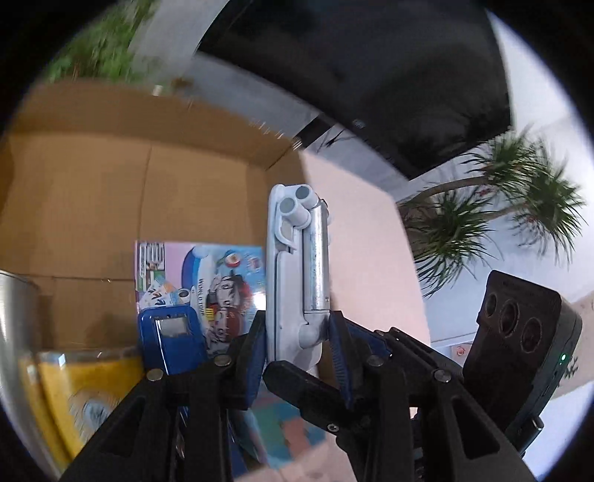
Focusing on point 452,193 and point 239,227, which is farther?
point 452,193

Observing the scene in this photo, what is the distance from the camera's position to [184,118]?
7.82 inches

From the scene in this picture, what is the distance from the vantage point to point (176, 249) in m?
0.202

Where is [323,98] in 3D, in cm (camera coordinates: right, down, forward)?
(7.7, -47.3, 57.4)

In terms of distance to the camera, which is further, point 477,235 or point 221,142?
point 477,235

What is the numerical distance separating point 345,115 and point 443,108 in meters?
0.390

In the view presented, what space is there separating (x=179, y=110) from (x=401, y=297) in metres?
0.611

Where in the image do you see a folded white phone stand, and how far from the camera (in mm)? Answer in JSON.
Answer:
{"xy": [297, 267], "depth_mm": 121}

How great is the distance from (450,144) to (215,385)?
1121 millimetres

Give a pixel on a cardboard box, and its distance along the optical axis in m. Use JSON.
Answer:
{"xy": [111, 178], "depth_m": 0.177}

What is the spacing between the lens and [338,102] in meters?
0.594

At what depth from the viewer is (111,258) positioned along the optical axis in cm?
16.4

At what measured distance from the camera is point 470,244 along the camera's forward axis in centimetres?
102.1

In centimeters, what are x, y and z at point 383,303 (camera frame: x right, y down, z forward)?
(19.3, 11.1, 48.2)

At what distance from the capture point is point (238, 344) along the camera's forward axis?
98 millimetres

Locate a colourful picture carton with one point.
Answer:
[222, 281]

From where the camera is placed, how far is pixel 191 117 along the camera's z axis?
20.2 cm

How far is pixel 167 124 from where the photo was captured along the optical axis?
196 millimetres

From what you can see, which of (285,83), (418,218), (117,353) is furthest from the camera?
(418,218)

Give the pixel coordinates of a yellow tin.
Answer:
(74, 389)

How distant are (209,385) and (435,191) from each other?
1.378 meters
